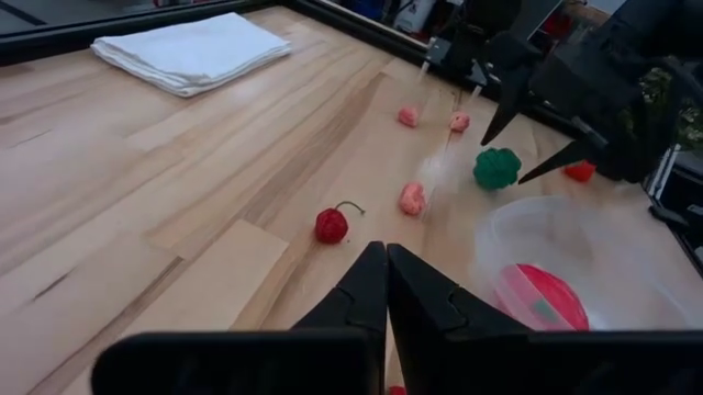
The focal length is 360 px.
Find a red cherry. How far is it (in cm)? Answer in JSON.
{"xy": [331, 223], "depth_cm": 27.3}
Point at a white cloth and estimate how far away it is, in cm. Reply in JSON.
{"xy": [189, 56], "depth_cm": 40.1}
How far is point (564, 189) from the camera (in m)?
0.494
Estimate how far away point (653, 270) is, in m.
0.407
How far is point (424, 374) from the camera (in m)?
0.070
